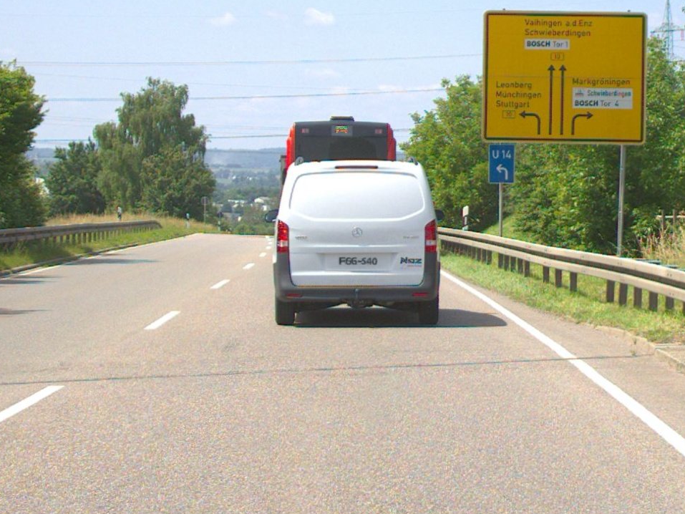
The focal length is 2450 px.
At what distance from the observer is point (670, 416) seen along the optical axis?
54.3 feet

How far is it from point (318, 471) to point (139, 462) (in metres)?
1.11

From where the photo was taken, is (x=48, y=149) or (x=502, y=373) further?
(x=48, y=149)

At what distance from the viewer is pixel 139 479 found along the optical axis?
1294 centimetres

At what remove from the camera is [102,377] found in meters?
20.1

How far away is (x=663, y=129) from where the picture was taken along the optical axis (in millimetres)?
56234

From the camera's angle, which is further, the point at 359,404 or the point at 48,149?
the point at 48,149

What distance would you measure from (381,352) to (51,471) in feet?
32.7

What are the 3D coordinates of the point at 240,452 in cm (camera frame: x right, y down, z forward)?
(-59, 113, 1438)

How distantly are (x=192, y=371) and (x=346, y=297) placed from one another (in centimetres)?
566

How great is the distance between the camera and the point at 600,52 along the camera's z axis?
184ft

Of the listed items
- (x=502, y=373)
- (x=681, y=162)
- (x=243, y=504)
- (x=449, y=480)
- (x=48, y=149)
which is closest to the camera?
(x=243, y=504)

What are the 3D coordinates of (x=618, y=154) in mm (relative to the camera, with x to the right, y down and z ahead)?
(7533, -2794, 66887)

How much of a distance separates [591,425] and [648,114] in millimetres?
40879

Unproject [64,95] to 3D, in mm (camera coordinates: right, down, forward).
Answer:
(-8941, -5167, 79136)

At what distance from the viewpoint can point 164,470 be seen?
43.8 ft

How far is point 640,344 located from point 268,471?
11.4m

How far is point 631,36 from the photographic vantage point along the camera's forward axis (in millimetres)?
56200

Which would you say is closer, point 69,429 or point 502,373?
point 69,429

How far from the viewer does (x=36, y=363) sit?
21.8m

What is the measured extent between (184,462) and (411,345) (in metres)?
10.5

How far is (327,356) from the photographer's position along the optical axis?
22841 mm

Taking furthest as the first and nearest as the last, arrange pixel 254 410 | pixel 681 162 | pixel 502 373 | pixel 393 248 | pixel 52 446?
pixel 681 162
pixel 393 248
pixel 502 373
pixel 254 410
pixel 52 446
